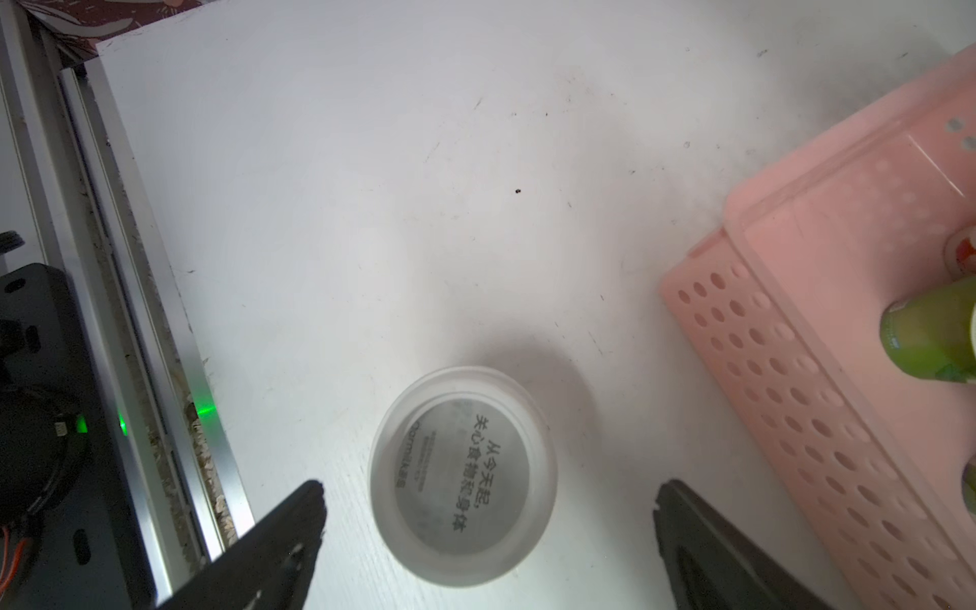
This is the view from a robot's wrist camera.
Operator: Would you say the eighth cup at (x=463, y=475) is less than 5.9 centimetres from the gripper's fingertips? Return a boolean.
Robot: True
